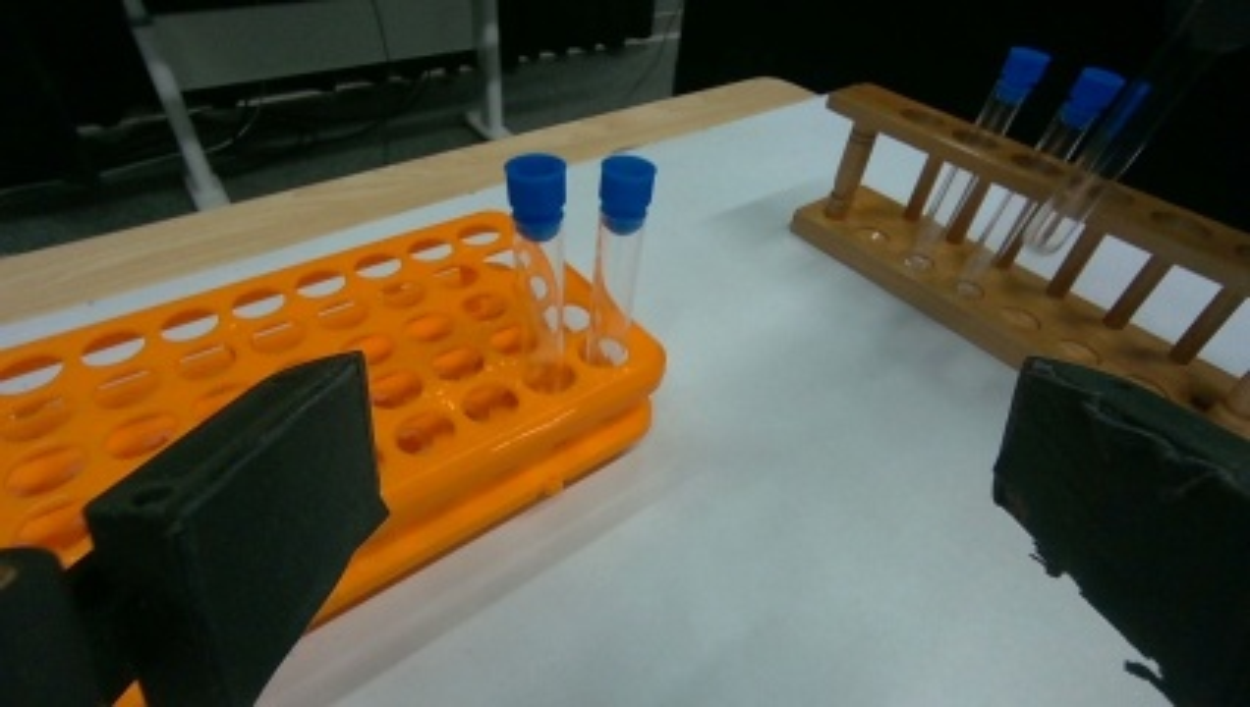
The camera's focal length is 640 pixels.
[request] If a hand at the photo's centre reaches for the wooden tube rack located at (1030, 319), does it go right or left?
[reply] Right.
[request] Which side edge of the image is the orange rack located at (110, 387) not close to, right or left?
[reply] Right.
